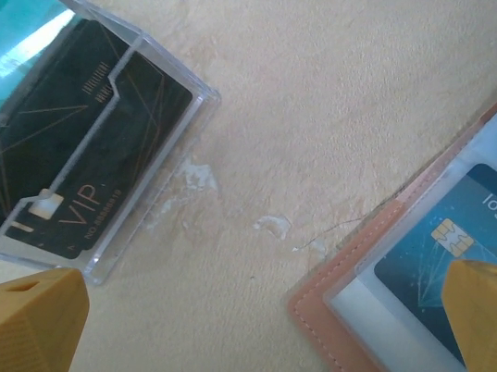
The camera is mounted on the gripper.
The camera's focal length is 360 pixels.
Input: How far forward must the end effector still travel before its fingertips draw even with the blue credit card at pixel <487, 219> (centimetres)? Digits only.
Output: 2.7
